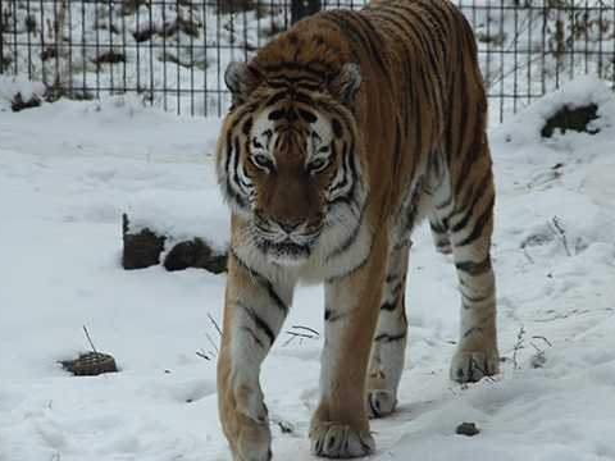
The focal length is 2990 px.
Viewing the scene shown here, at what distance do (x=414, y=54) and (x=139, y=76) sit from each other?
1092 centimetres

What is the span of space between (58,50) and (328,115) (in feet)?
49.2

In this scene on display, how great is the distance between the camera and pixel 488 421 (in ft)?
29.5

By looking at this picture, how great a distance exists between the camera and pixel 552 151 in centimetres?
1838

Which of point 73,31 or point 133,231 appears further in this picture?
point 73,31

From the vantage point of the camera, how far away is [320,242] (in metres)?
8.50

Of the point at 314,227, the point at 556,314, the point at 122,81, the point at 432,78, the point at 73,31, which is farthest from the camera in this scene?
the point at 73,31

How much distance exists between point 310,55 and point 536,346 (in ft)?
8.99

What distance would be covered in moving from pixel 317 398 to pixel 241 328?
1681 millimetres

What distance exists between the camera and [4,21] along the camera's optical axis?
25.0 metres

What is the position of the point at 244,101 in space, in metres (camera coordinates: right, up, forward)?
(-0.18, 0.37, 8.70)

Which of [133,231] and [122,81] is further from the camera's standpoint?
[122,81]

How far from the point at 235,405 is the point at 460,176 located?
9.42ft

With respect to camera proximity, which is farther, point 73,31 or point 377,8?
point 73,31

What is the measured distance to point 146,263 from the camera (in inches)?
553

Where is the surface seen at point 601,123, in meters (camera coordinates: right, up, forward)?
(1.83, 0.67, 18.60)

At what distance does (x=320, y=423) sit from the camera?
345 inches

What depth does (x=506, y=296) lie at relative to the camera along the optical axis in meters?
13.4

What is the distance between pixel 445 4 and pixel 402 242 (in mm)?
1269

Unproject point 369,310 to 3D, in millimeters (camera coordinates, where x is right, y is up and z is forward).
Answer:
(184, -237, 8843)

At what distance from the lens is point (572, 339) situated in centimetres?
1122

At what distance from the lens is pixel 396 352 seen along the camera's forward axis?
1039 centimetres

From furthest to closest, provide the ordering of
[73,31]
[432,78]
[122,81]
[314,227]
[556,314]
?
[73,31], [122,81], [556,314], [432,78], [314,227]
